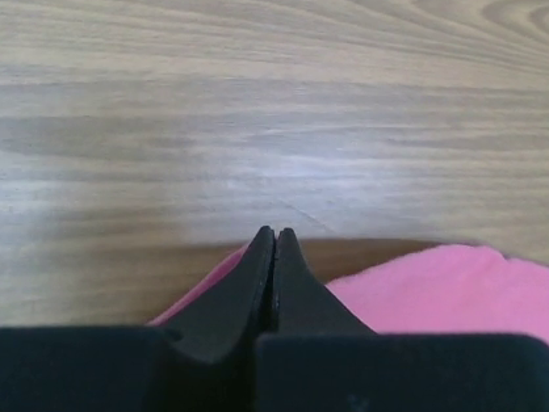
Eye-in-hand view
Seen from the camera, pixel 472,269 lies at a depth of 278 mm.
Seen from the camera, pixel 172,247 lies at a depth of 227 mm.
Seen from the camera, pixel 382,252 lies at a depth of 263 mm.
Seen from the camera, pixel 319,179 lies at a depth of 249 mm.
Seen from the camera, pixel 62,239 lies at a depth of 212 mm.
Seen from the camera, pixel 133,238 lies at a depth of 222 mm.
Along the camera's viewing axis, pixel 439,282 is 269 mm out.
